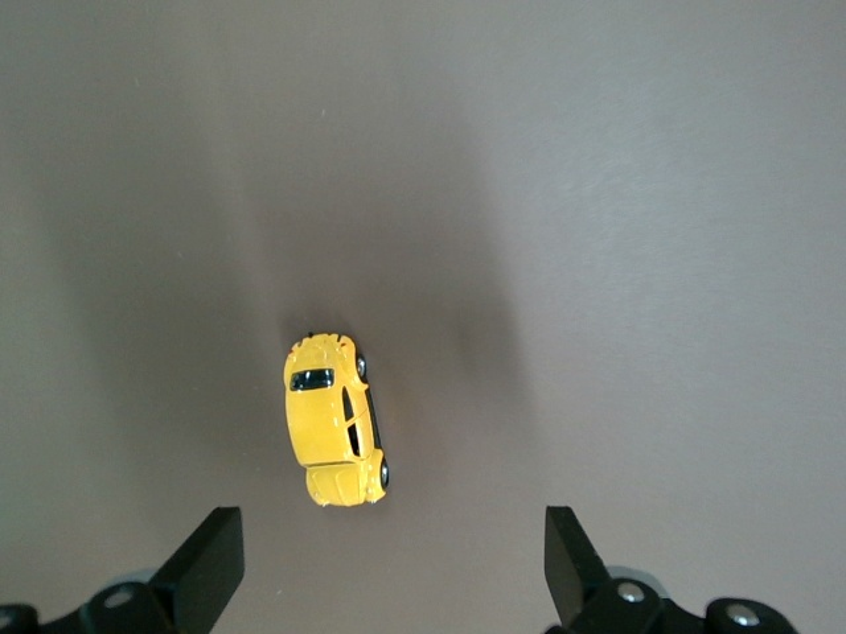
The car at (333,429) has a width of 0.051 m.
